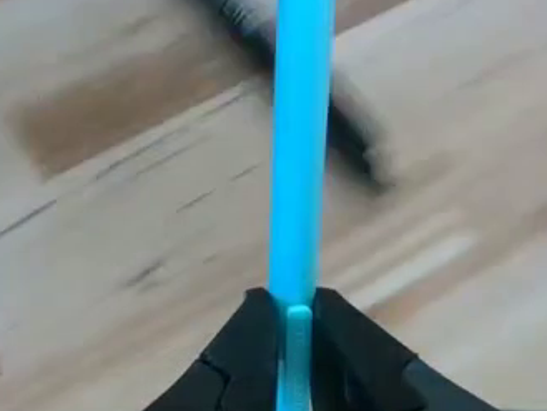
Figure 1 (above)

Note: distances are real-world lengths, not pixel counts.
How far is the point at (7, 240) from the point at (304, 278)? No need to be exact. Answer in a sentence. Taking depth into account, the point at (7, 240) and the point at (304, 278) are 0.09m apart.
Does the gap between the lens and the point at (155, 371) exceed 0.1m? Yep
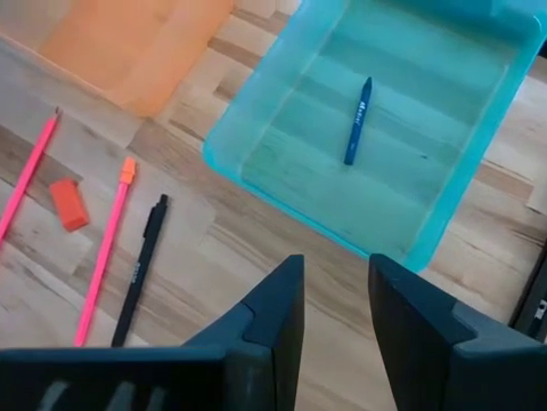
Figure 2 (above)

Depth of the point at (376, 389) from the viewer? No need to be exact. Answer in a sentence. Along the camera's viewing axis, the point at (376, 389) is 0.29m out.
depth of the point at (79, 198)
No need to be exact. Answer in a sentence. The distance between the lens and the point at (79, 198) is 0.37m.
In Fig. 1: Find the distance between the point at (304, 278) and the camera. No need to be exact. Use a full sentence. The distance from the camera to the point at (304, 278) comes out to 0.10m.
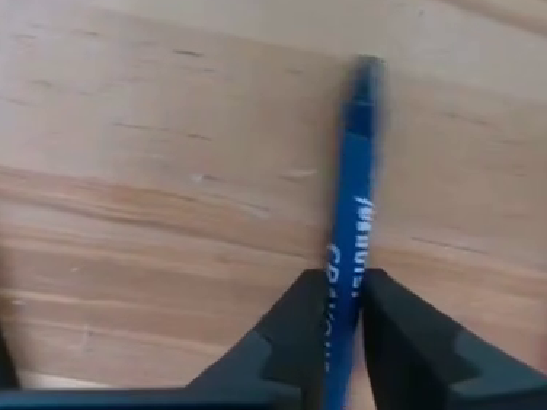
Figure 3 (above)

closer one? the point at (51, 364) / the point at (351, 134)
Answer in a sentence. Of the point at (51, 364) and the point at (351, 134), the lower depth value goes to the point at (351, 134).
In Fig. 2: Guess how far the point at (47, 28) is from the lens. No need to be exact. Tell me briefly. The point at (47, 28) lies at roughly 0.43m from the camera.
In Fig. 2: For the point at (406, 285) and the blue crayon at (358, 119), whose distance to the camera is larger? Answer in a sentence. Comparing the point at (406, 285) with the blue crayon at (358, 119), the object at greater depth is the blue crayon at (358, 119).
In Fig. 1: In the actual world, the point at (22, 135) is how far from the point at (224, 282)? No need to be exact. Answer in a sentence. Between the point at (22, 135) and the point at (224, 282), the distance is 0.07m.
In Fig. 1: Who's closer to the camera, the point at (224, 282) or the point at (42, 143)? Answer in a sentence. Between the point at (224, 282) and the point at (42, 143), the one that comes first in depth is the point at (42, 143).
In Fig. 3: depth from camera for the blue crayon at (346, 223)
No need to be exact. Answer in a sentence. From the look of it, the blue crayon at (346, 223) is 0.10m from the camera.
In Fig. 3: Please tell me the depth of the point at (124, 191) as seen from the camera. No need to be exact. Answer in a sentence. The distance between the lens and the point at (124, 191) is 0.10m.
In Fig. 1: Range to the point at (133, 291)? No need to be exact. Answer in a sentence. The photo places the point at (133, 291) at a depth of 0.16m.
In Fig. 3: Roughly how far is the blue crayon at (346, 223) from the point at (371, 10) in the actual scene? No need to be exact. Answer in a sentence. A straight line from the blue crayon at (346, 223) to the point at (371, 10) would be 0.04m long.
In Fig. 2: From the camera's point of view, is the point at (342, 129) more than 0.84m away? Nope
